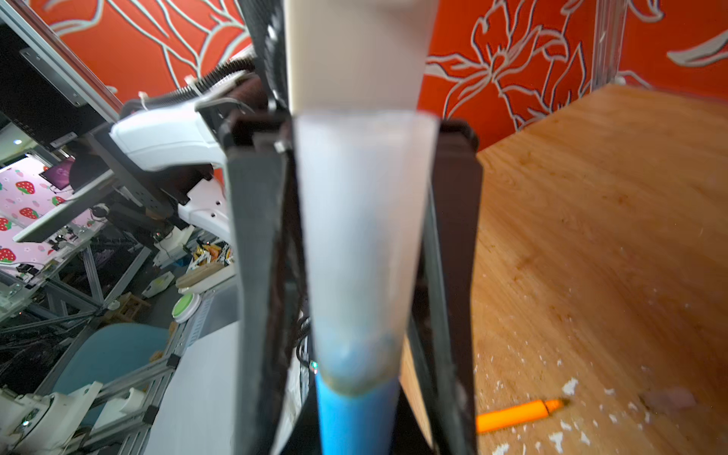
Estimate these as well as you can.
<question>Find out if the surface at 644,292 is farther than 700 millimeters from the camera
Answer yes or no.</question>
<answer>no</answer>
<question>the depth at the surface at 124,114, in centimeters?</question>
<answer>28.6</answer>
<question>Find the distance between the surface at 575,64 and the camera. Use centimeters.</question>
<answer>62.4</answer>
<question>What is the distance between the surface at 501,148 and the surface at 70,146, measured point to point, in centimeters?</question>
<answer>102.5</answer>
